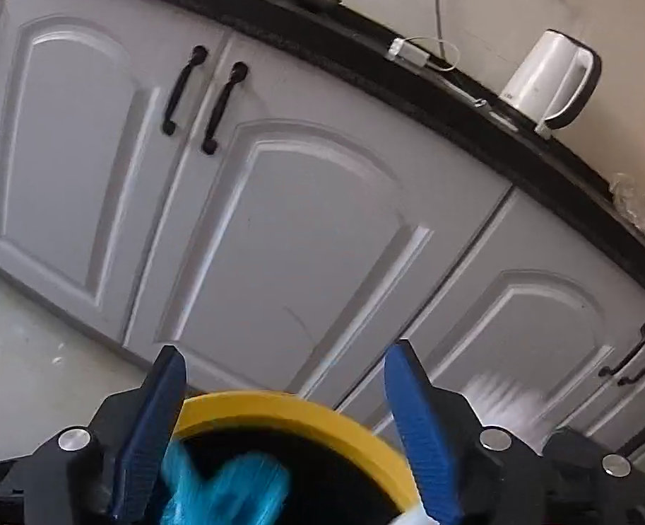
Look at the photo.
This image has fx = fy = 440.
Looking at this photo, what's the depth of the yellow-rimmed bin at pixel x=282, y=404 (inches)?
12.6 in, roughly.

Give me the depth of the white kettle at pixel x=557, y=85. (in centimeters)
It's roughly 74.1 cm from the lens.

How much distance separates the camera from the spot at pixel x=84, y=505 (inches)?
Depth: 2.5 in.

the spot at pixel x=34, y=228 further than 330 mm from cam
yes

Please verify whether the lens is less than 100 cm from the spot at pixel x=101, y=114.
yes

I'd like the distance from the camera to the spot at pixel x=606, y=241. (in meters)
0.502 m.

